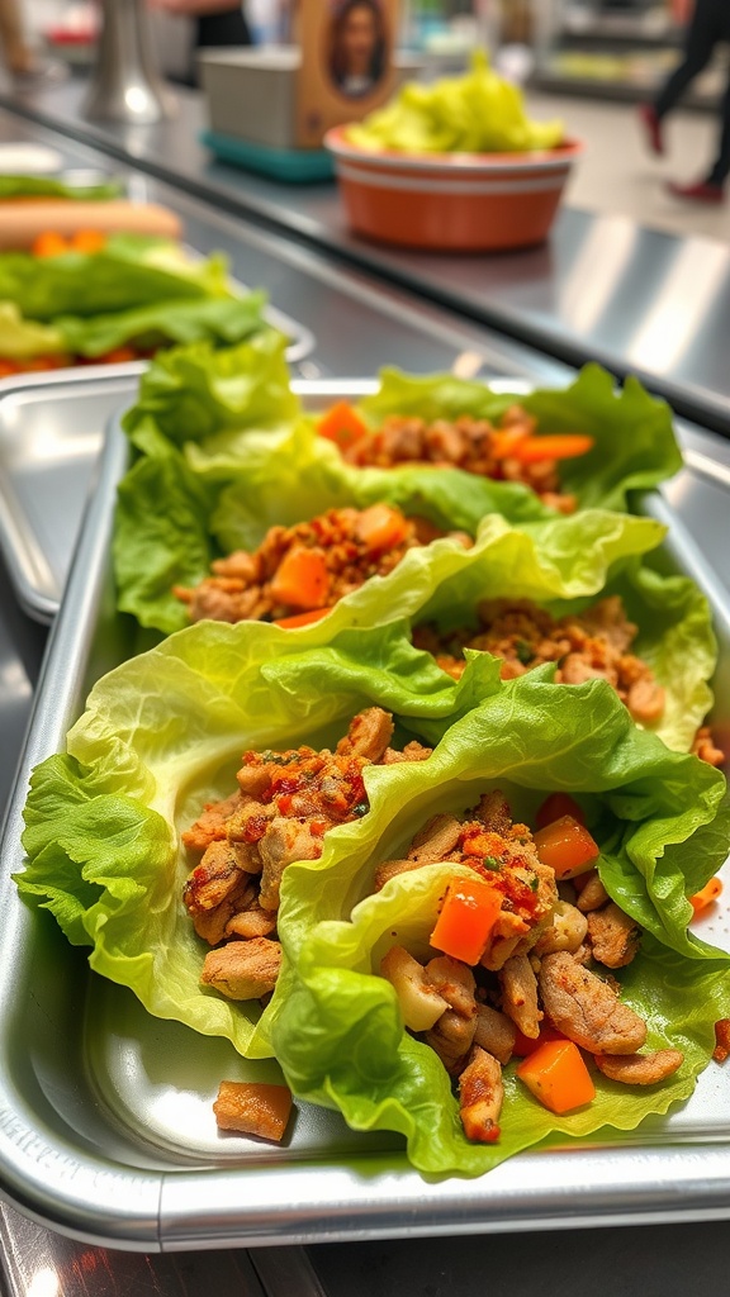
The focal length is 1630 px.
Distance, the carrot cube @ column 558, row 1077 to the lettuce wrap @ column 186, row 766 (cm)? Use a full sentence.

The actual distance between the carrot cube @ column 558, row 1077 and the lettuce wrap @ column 186, row 766 is close to 16.4 centimeters.

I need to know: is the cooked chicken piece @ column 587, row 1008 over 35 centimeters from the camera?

yes

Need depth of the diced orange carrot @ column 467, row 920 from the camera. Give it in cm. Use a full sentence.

Relative to the camera, the diced orange carrot @ column 467, row 920 sits at a depth of 46.1 centimeters.

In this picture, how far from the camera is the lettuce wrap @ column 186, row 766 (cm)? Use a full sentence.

The distance from the camera to the lettuce wrap @ column 186, row 766 is 54.8 centimeters.

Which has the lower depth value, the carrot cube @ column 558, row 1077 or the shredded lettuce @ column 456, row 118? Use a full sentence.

Depth-wise, of the carrot cube @ column 558, row 1077 and the shredded lettuce @ column 456, row 118, the nearer is the carrot cube.

